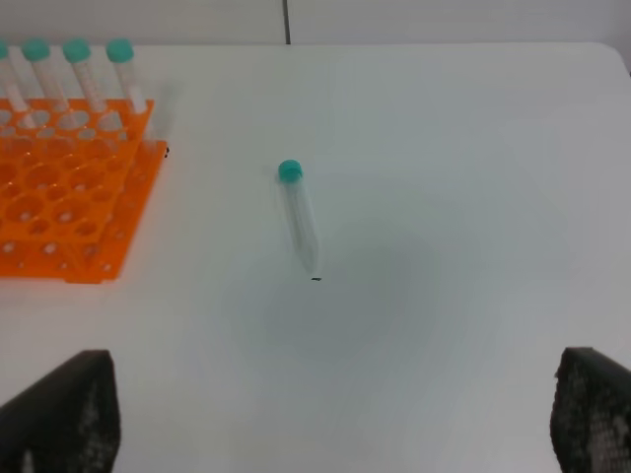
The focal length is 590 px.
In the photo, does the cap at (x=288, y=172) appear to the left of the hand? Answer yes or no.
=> Yes.
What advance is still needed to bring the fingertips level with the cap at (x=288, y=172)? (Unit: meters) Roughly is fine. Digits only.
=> 0.44
